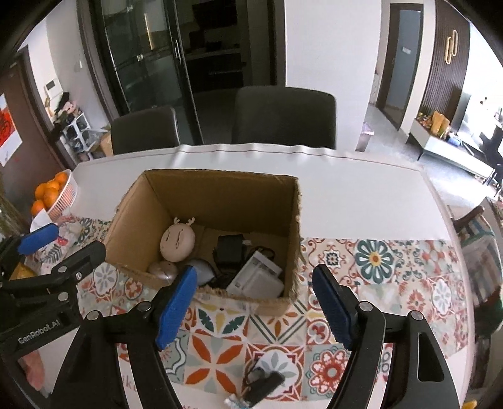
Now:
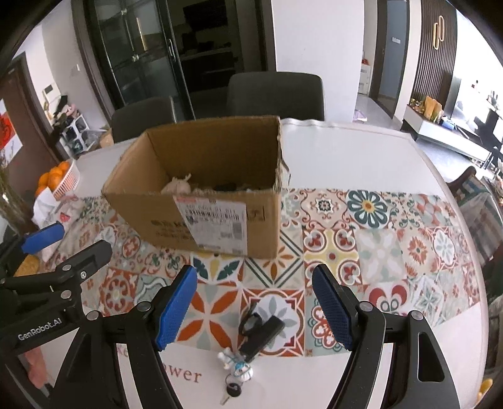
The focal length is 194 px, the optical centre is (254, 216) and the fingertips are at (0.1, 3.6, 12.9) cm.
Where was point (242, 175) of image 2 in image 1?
[252, 227]
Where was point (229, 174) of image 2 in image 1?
[237, 223]
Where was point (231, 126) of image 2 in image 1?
[243, 180]
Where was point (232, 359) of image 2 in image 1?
[237, 404]
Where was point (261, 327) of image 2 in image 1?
[264, 380]
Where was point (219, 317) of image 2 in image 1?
[224, 367]
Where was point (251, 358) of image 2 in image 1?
[254, 405]
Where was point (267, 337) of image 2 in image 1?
[269, 390]
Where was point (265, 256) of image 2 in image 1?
[270, 315]
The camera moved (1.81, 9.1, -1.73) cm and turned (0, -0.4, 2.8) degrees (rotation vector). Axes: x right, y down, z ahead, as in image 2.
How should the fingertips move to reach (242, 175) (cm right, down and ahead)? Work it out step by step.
In image 1: (252, 227)
Lens distortion: small
With the camera's turn undone = (252, 227) rotated by (0, 0.4, -2.8) degrees = (254, 227)
Disparity in y = 227 - 175 = 52 px
Pixels from centre = 227 - 216 = 11 px
Depth = (focal length * move down - pixels from centre * move ahead) / disparity = (194 * 9.1 - 11 * (-1.73)) / 52 = (1765.4 - (-19.03)) / 52 = 1784.43 / 52 = 34.3 cm
Right of the camera ~ -2.0 cm
Down from the camera ~ -7.5 cm
Offset = (right, down, depth) - fingertips = (-2.0, -7.5, 34.3) - (0.1, 3.6, 12.9) = (-2.1, -11.1, 21.4) cm
Between the fingers? no
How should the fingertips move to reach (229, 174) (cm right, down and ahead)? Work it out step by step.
In image 1: (237, 223)
Lens distortion: small
With the camera's turn undone = (237, 223) rotated by (0, 0.4, -2.8) degrees = (239, 224)
Disparity in y = 224 - 174 = 50 px
Pixels from centre = 224 - 216 = 8 px
Depth = (focal length * move down - pixels from centre * move ahead) / disparity = (194 * 9.1 - 8 * (-1.73)) / 50 = (1765.4 - (-13.84)) / 50 = 1779.24 / 50 = 35.6 cm
Right of the camera ~ -4.5 cm
Down from the camera ~ -7.9 cm
Offset = (right, down, depth) - fingertips = (-4.5, -7.9, 35.6) - (0.1, 3.6, 12.9) = (-4.6, -11.5, 22.7) cm
Between the fingers? no
